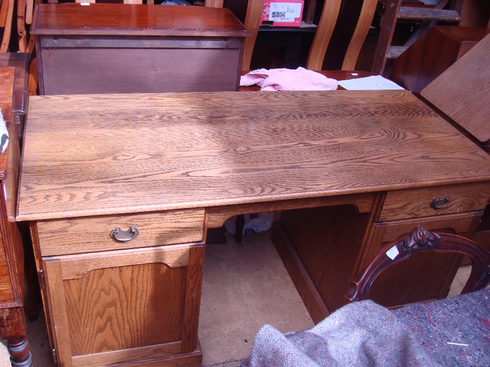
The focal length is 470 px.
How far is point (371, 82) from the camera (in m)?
2.406
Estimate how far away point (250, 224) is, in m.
2.531
